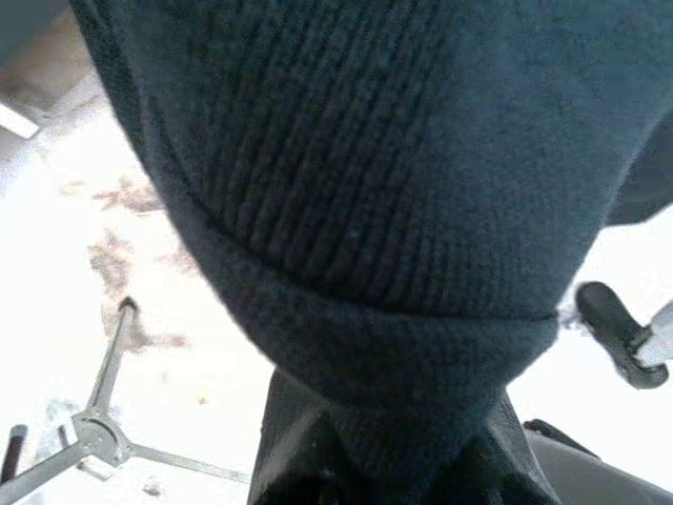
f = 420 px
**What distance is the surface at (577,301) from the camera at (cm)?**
66.9 cm.

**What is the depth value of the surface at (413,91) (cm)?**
5.2 cm.

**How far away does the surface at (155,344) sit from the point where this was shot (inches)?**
28.0 in.

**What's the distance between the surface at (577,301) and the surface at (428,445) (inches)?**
28.3 in.

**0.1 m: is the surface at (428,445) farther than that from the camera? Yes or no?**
No.

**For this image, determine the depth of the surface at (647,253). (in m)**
0.669 m.

